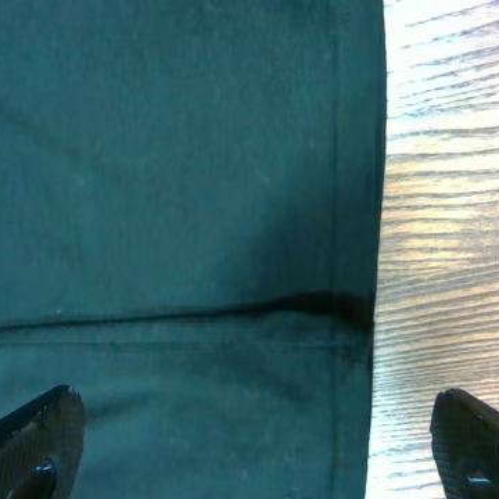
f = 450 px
The black cloth at (101, 160) — left of the gripper or not? Answer yes or no. yes
Compute the distance along the gripper's forward axis from the finger tips to the black cloth at (101, 160). Give it in metres. Roughly is fine. Digits only. 0.14
In the gripper's own coordinates, how far up or down is the black cloth at (101, 160) from its approach axis, in metres? Roughly is fine. 0.02 up
